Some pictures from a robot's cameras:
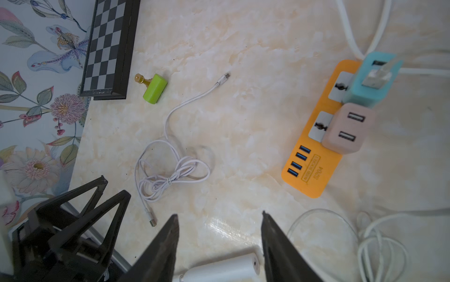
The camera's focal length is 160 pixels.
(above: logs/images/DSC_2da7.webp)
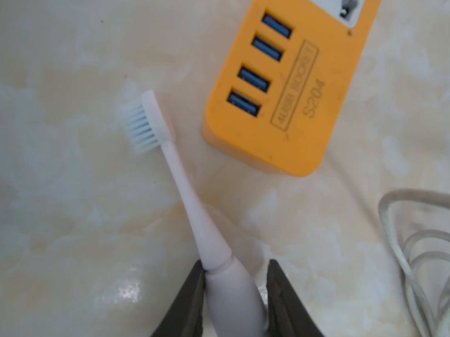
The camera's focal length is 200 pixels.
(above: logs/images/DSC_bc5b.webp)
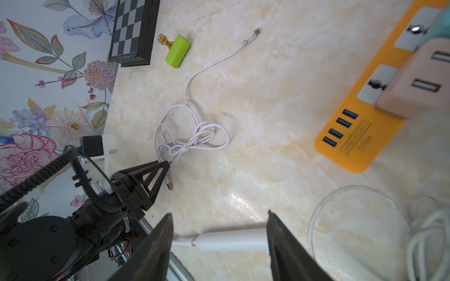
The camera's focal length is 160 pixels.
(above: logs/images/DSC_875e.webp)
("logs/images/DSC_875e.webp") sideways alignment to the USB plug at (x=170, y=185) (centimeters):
10.6 left
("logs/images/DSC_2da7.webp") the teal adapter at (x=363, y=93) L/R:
right
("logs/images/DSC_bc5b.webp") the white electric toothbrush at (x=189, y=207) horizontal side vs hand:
left
